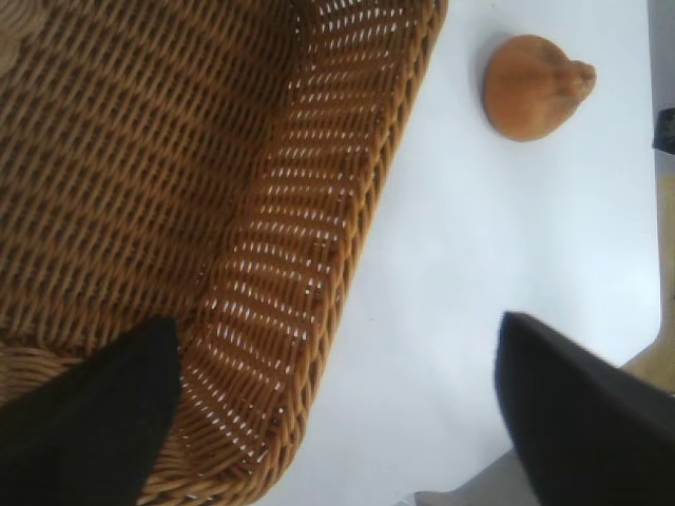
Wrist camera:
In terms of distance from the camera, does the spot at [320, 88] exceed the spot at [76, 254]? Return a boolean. True
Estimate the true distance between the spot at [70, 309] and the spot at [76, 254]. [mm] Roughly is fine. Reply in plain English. The distance is about 25 mm.
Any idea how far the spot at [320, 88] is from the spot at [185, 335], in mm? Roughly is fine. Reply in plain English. My estimate is 153 mm.
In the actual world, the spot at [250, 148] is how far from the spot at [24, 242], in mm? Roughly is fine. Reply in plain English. Best guess: 120 mm.
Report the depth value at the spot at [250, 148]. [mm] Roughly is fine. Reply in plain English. That's 304 mm.
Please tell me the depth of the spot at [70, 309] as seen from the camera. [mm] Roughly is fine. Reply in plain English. I'd estimate 252 mm.
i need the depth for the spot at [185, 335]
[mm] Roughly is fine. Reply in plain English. Around 286 mm.
